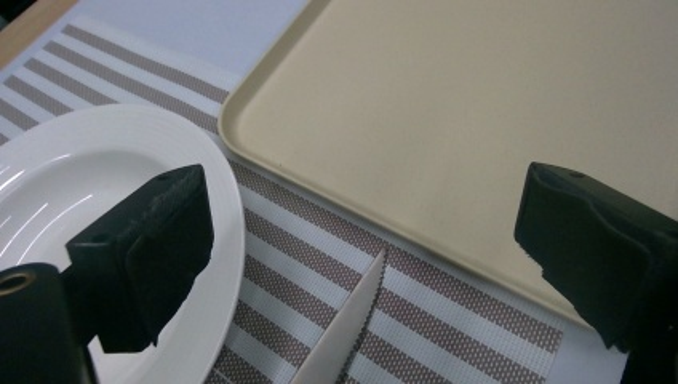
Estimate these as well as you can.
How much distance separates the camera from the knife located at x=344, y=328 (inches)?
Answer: 7 in
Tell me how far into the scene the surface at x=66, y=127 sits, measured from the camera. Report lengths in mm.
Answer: 225 mm
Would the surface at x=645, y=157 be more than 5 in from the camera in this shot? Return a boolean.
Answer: true
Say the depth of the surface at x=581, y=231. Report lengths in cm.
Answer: 7 cm
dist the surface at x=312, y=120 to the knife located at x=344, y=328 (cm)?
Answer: 13 cm
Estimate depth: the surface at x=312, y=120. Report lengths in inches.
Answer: 9 in
